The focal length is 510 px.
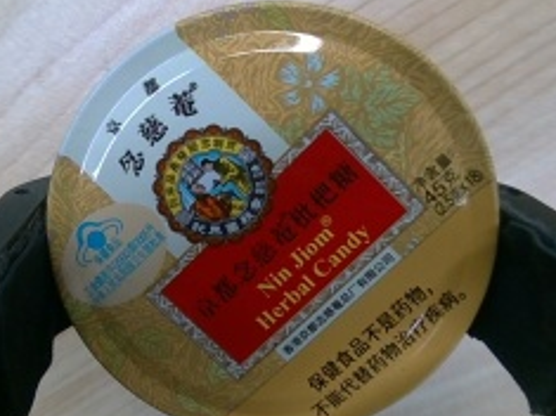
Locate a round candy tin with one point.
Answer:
[273, 218]

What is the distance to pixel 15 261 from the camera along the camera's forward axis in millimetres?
69

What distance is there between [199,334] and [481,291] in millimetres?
42

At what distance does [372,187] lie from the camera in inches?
2.92

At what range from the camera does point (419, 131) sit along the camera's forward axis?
7.3 cm

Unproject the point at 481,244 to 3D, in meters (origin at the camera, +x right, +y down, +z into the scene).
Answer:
(0.029, 0.005, 0.079)

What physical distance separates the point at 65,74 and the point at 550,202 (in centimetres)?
12.6

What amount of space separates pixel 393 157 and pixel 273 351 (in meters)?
0.033

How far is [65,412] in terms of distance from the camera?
0.455 feet

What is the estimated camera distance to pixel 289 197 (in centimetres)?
7.3

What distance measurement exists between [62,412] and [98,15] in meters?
0.108

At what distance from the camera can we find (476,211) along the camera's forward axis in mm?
77

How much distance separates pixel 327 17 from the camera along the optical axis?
7.0cm

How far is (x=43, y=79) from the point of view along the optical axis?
11.9 cm

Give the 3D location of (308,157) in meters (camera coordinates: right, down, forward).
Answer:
(0.004, -0.007, 0.072)
